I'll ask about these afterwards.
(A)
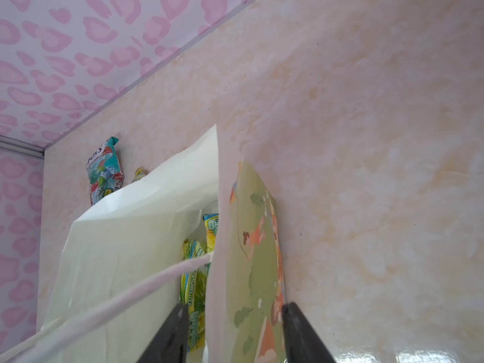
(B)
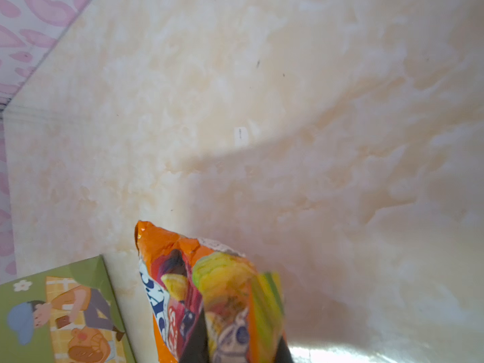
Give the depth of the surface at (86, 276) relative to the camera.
Roughly 258 mm
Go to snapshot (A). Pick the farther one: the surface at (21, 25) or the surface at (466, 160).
The surface at (21, 25)
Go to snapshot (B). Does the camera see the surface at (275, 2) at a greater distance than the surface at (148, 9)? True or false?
False
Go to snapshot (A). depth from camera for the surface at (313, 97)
Roughly 384 mm
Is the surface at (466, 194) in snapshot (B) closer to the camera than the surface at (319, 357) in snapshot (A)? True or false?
False
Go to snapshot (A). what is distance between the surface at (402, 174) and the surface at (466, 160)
Roughly 66 mm
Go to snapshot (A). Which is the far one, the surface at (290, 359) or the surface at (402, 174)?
The surface at (402, 174)
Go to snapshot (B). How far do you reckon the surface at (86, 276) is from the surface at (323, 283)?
Roughly 266 mm
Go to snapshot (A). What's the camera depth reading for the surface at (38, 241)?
Roughly 740 mm
